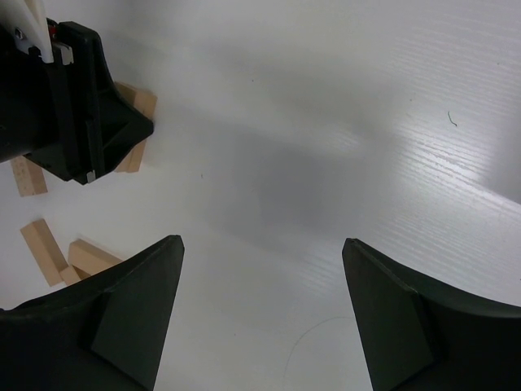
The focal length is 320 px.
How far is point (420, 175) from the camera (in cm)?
23.4
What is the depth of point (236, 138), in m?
0.273
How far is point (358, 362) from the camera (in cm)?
28.1
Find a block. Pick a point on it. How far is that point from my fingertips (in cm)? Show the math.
Where the fingertips would meet: pixel (260, 246), depth ≈ 14.9 cm
Block: pixel (37, 234), depth ≈ 35.5 cm
Forward = object depth - fingertip depth = 35.5 - 14.9 = 20.6 cm
Right of the fingertips ≈ -25.4 cm
Down from the fingertips ≈ 1.7 cm
Straight-line distance = √(forward² + right² + down²) = √(20.6² + (-25.4)² + 1.7²) = 32.7 cm
